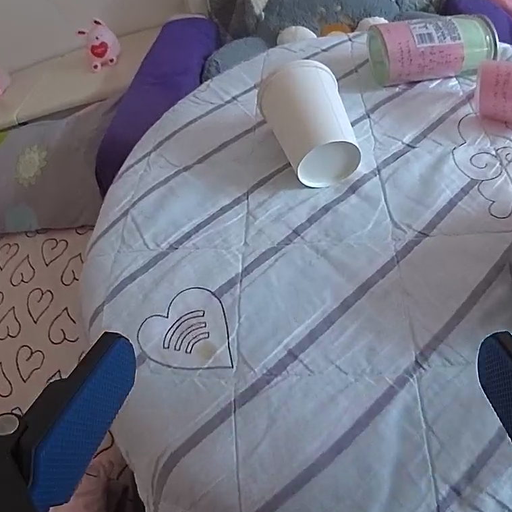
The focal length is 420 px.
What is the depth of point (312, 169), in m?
0.323
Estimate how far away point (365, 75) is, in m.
0.443
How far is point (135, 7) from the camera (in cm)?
118.7
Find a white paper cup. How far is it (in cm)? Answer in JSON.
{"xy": [309, 127], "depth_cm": 31.0}
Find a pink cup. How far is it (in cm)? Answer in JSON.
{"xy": [510, 90], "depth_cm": 33.2}
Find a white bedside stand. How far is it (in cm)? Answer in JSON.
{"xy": [42, 88], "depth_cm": 113.3}
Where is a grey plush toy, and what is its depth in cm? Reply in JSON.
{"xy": [320, 1], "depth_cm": 88.3}
